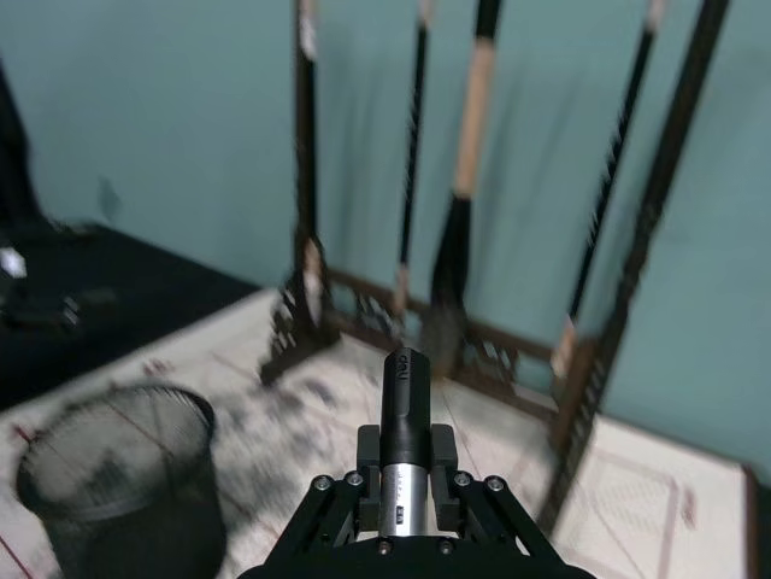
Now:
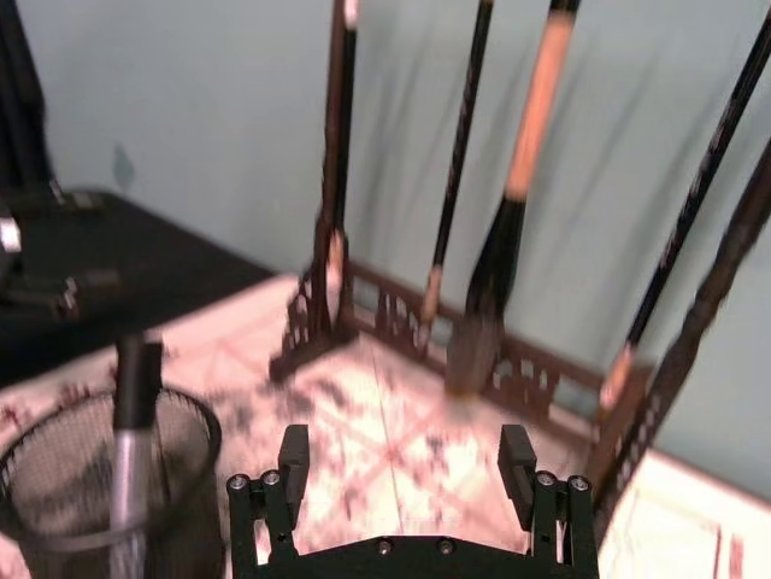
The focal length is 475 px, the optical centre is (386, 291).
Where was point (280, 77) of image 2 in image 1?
out of view
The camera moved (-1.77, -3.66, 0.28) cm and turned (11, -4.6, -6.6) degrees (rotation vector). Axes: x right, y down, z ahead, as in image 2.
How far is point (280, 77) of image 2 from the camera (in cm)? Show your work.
In image 1: out of view, so can't triangulate
Depth by eye ≈ 50.8 cm
